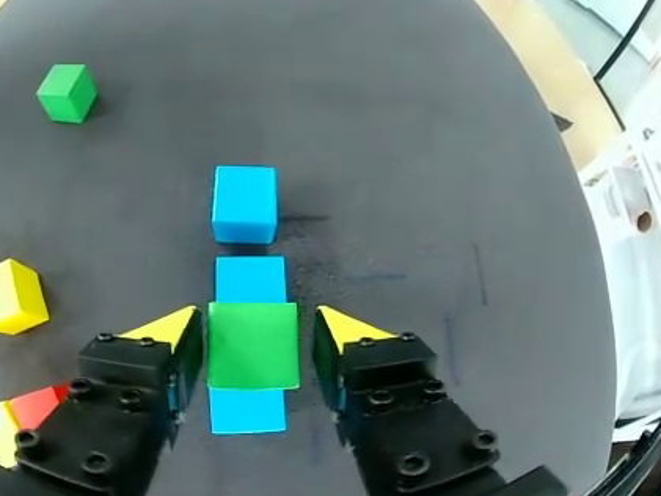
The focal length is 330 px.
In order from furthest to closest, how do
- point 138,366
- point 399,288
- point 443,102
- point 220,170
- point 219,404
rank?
point 443,102
point 399,288
point 220,170
point 219,404
point 138,366

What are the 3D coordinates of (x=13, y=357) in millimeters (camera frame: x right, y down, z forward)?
(-167, 73, 113)

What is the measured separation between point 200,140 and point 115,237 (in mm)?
78

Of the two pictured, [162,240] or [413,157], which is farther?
[413,157]

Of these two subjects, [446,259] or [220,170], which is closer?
[220,170]

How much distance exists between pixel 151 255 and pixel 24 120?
6.41 inches

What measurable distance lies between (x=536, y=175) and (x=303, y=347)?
8.94 inches

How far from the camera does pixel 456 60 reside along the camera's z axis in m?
0.268

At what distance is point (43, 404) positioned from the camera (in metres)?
0.092

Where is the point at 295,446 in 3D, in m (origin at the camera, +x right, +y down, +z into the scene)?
(-0.012, 0.098, 0.142)

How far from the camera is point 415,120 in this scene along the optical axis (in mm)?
224

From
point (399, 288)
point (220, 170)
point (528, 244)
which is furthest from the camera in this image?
point (528, 244)

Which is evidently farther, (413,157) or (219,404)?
(413,157)

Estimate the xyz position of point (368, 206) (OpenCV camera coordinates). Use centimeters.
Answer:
(2.2, -2.4, 19.1)

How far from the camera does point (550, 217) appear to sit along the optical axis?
8.86 inches

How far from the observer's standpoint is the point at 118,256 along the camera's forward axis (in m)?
0.149

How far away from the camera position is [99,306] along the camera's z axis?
13.9 centimetres

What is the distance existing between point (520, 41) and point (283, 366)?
2799 millimetres

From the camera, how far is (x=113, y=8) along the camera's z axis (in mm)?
208

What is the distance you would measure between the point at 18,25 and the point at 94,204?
29.8 cm

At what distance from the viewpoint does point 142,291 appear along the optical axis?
147 mm

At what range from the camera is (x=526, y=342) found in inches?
7.32

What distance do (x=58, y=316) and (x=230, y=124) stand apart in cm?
15.5
